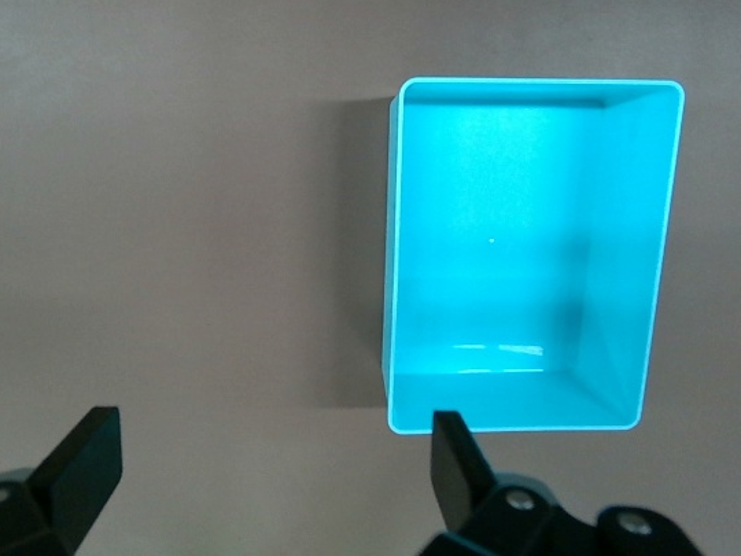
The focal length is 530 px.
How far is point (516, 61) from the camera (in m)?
0.524
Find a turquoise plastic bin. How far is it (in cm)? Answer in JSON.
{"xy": [530, 186], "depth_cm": 54.9}
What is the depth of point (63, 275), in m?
0.552
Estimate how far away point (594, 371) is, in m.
0.563
